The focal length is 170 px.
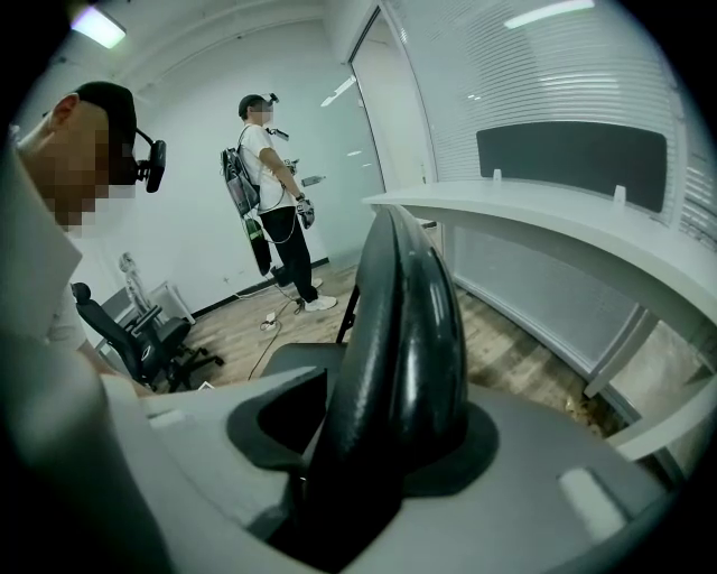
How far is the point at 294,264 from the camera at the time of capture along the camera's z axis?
3.923 feet

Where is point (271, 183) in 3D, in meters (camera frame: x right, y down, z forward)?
(-0.551, -0.632, 0.884)

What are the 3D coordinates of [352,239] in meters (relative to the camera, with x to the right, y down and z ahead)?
(-0.104, -0.575, 2.065)

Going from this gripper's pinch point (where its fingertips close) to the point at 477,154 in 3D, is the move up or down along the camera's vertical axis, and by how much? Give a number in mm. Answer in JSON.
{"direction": "up", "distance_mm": 720}

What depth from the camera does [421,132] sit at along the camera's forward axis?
2.921 feet

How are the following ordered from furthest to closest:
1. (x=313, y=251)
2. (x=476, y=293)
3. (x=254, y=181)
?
(x=313, y=251) → (x=476, y=293) → (x=254, y=181)

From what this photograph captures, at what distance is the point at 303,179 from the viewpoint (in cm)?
162.8

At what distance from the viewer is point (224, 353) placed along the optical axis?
3.892 ft

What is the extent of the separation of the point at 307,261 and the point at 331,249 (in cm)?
84.7

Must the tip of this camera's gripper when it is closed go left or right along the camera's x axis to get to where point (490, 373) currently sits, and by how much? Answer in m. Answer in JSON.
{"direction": "right", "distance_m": 0.627}

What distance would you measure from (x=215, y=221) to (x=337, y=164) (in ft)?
5.17

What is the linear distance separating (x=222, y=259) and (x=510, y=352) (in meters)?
2.85

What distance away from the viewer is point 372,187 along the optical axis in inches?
71.56

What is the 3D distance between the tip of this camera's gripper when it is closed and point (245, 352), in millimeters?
1484

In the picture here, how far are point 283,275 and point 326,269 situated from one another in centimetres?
54.1

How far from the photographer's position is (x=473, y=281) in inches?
42.26

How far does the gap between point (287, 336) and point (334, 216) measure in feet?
4.61

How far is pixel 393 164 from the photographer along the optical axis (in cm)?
140.9

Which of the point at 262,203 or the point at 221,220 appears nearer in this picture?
the point at 262,203

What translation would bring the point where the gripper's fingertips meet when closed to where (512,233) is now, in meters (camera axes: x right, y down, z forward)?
(0.255, -0.137, 0.108)

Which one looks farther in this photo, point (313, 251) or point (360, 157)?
point (313, 251)

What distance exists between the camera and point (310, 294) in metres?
1.38

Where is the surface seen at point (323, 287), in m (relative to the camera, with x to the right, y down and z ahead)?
(-0.391, 0.023, 1.736)

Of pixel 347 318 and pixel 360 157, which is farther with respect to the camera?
pixel 360 157

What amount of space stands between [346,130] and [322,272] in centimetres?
167.7

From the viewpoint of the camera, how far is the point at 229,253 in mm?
1785

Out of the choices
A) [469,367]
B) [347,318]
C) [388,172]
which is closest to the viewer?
[347,318]
